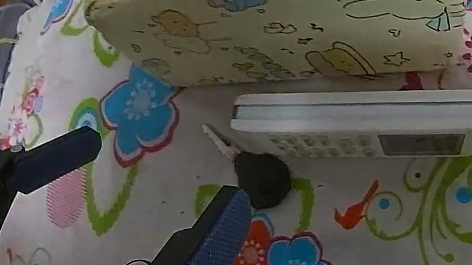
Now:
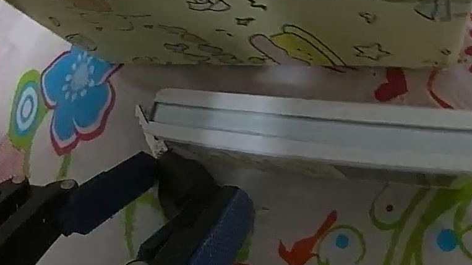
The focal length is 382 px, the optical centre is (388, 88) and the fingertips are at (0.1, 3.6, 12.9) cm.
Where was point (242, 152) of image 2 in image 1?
[307, 142]
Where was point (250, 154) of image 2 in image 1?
[312, 143]
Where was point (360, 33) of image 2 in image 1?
[388, 45]
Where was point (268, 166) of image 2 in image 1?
[323, 152]
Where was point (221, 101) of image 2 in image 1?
[292, 99]
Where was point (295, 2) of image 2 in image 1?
[344, 24]
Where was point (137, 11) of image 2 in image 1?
[221, 35]
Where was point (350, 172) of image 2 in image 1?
[389, 151]
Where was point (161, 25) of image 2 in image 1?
[236, 47]
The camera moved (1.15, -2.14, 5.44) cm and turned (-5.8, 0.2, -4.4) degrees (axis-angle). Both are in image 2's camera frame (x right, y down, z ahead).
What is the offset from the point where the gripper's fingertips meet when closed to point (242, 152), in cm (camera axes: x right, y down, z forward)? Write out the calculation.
Match in image 1: (307, 142)
Lens distortion: too large to triangulate
Depth by eye ≈ 12.0 cm
Right of the camera ≈ -4.9 cm
Down from the camera ≈ 2.1 cm
Offset = (right, down, depth) - fingertips = (-4.9, 2.1, 12.0) - (0.1, 3.6, 12.9) = (-5.0, -1.5, -0.9) cm
Between the fingers? maybe
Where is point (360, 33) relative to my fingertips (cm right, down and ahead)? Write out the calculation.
Match in image 1: (388, 45)
Lens distortion: small
With the camera's turn undone = (388, 45) rotated by (5.8, -0.2, 4.4) degrees = (392, 5)
Disparity in x = 392 - 360 = 32 px
Pixels from centre = 392 - 388 = 4 px
Depth = (focal length × move right - pixels from centre × move ahead) / disparity = (382 × 1.15 - 4 × 5.44) / 32 = (439.3 - 21.76) / 32 = 417.54 / 32 = 13.0 cm
Right of the camera = (x - centre x) × depth / focal length = (360 - 388) × 13.0 / 382 = -1.0 cm
Down from the camera = (y - centre y) × depth / focal length = (33 - 88) × 13.0 / 382 = -1.9 cm
Offset = (right, down, depth) - fingertips = (-1.0, -1.9, 13.0) - (0.1, 3.6, 12.9) = (-1.1, -5.5, 0.1) cm
Between the fingers? no
